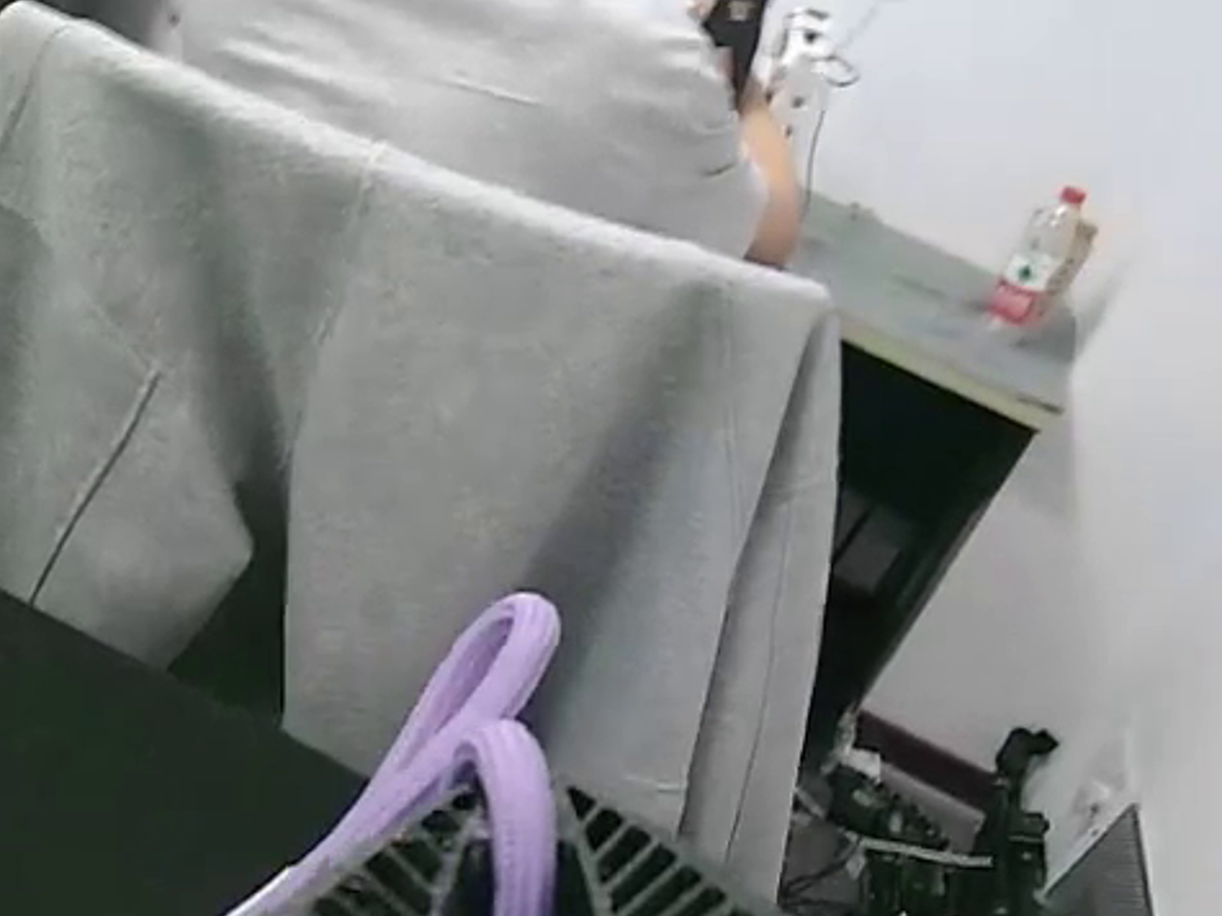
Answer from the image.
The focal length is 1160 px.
What's the bottle at x=1043, y=268's width, in centimeters?
8.9 centimetres
The grey garment at x=191, y=328 from the bottle at x=1043, y=268, distance, in centimeters?
142.7 centimetres
Depth check: which is nearer the camera, the grey garment at x=191, y=328 or the bottle at x=1043, y=268?
The grey garment
